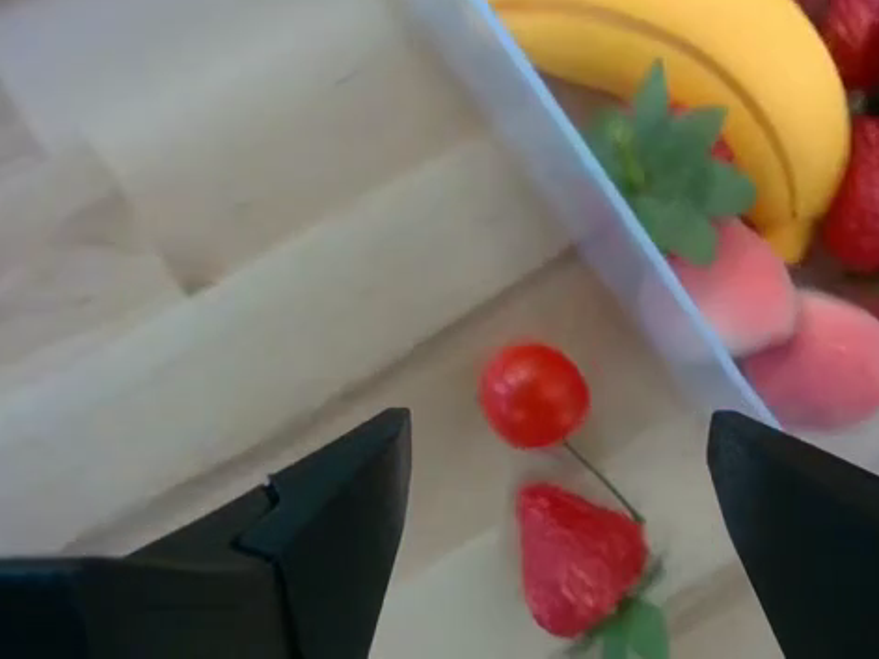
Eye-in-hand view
Q: Is the fingertip distance to the small red round fruit shorter than 2 centimeters? (Y/N)
A: N
Q: How far must the arm move sideways so the gripper is aligned with the yellow banana?
A: Approximately 3.5 centimeters right.
Q: how far forward along the tool axis is the yellow banana relative to the finger tips
A: About 3.7 centimeters.
Q: What's the hand-relative offset to the thin green stem at <567, 445>?
A: About 0.5 centimeters right, 2.6 centimeters down and 4.1 centimeters forward.
Q: how about the yellow banana, up or down from the gripper axis in the gripper cam?
A: Move up in the image.
